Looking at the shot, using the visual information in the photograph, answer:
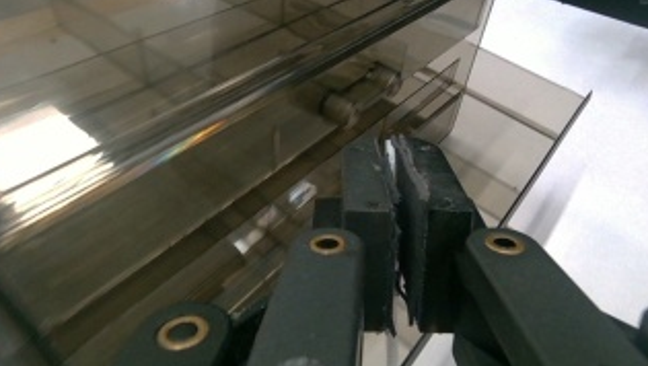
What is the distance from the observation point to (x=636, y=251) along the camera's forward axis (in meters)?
0.220

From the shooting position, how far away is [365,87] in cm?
14.7

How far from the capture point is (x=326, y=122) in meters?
0.145

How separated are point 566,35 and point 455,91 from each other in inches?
9.38

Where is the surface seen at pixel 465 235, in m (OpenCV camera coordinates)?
(0.025, 0.009, 0.077)

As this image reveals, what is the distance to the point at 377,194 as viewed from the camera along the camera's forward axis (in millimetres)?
82

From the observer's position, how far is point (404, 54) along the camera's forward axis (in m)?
0.169

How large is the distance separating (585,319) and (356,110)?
96 mm

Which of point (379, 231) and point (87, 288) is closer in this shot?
point (379, 231)

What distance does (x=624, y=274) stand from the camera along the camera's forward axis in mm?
210

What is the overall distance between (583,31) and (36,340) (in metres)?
0.474

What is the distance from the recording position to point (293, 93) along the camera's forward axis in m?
0.125

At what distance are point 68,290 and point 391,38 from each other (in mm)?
122

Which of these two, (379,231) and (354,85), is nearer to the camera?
(379,231)

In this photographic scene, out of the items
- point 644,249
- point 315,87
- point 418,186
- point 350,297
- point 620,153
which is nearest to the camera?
point 350,297

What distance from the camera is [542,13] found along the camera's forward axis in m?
0.431

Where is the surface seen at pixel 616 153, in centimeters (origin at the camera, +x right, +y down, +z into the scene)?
(18.8, -1.9, 27.8)
